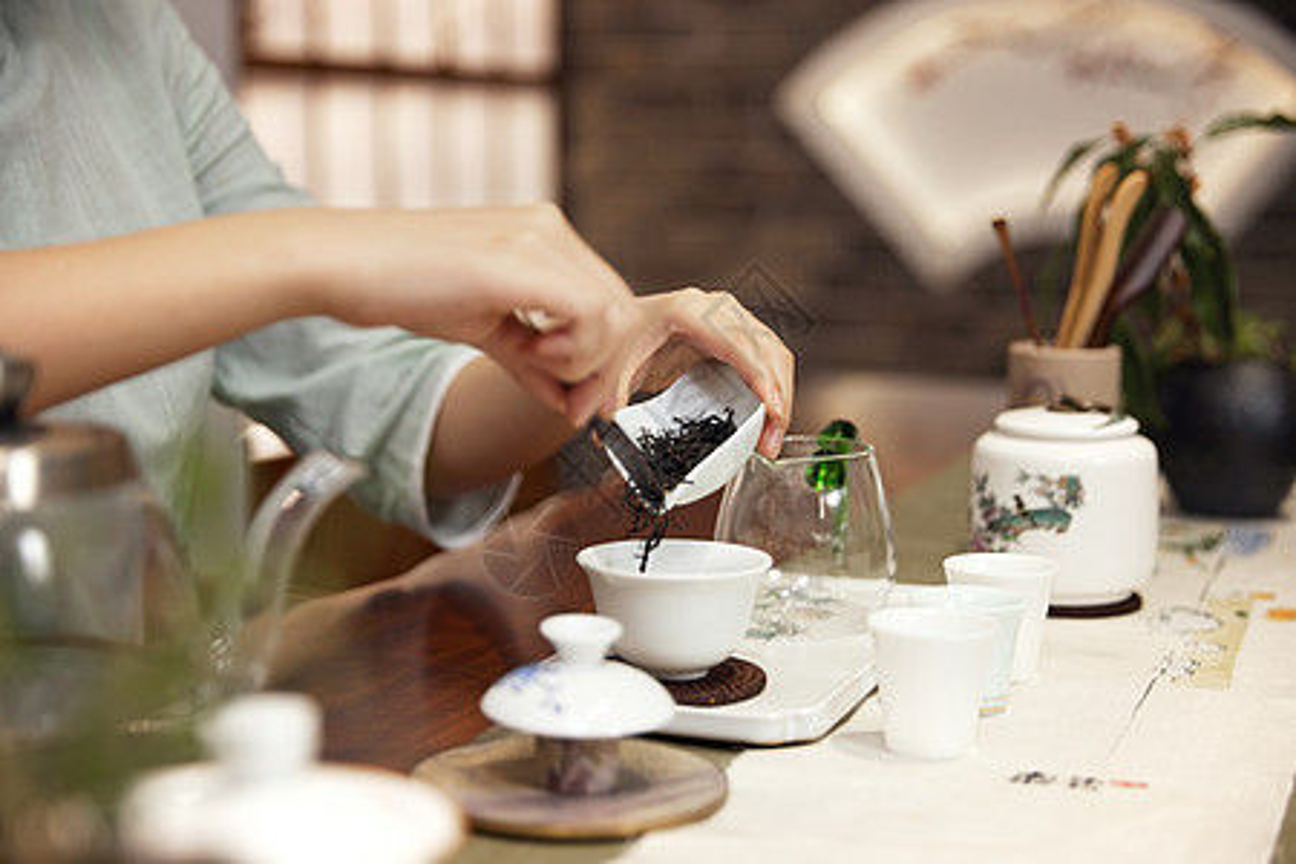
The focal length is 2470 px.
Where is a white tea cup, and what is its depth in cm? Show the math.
Location: (931, 678)
Endpoints: (931, 609), (931, 758)
Apparent size = 758 - 609 = 149 px
True size ~ 7.0 cm
Depth = focal length * true size / apparent size = 2470 * 7.0 / 149 = 116.0 cm
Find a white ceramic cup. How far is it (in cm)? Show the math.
Location: (675, 600)
Endpoints: (591, 588), (750, 606)
Apparent size = sqrt((750 - 591)**2 + (606 - 588)**2) = 160 px
True size ~ 7.8 cm
Depth = focal length * true size / apparent size = 2470 * 7.8 / 160 = 120.4 cm
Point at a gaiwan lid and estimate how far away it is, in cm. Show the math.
Location: (580, 686)
Endpoints: (491, 686), (663, 689)
Apparent size = sqrt((663 - 491)**2 + (689 - 686)**2) = 172 px
True size ~ 7.3 cm
Depth = focal length * true size / apparent size = 2470 * 7.3 / 172 = 104.8 cm
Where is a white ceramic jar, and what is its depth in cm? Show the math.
Location: (1069, 499)
Endpoints: (995, 427), (1147, 577)
Apparent size = sqrt((1147 - 995)**2 + (577 - 427)**2) = 214 px
True size ~ 12.7 cm
Depth = focal length * true size / apparent size = 2470 * 12.7 / 214 = 146.6 cm
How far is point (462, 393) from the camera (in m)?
1.654
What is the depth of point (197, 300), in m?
1.169
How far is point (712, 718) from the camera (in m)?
1.176
